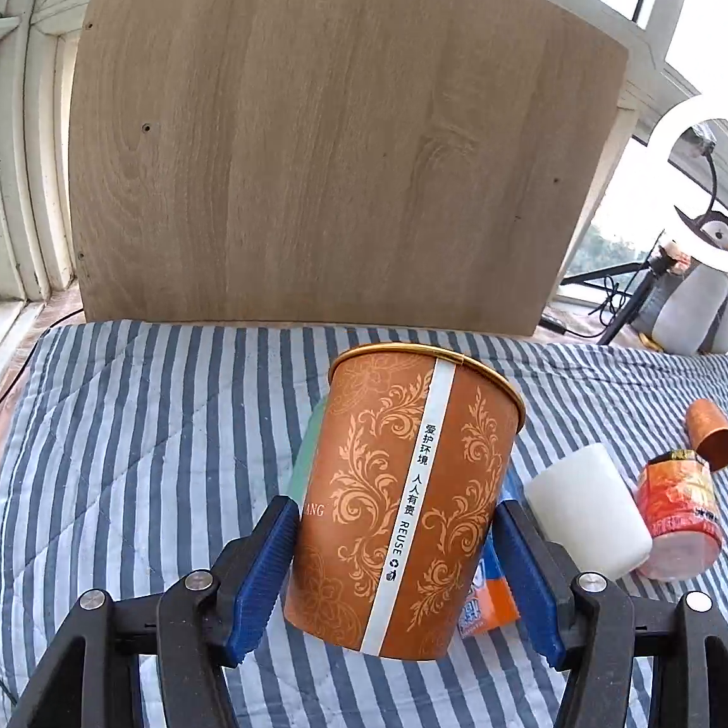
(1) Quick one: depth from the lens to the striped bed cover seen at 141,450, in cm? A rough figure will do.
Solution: 24 cm
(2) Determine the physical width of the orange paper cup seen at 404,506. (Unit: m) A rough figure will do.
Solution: 0.05 m
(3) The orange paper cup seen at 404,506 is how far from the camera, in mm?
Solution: 96 mm
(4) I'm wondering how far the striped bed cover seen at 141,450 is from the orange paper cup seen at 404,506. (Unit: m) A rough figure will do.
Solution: 0.24 m
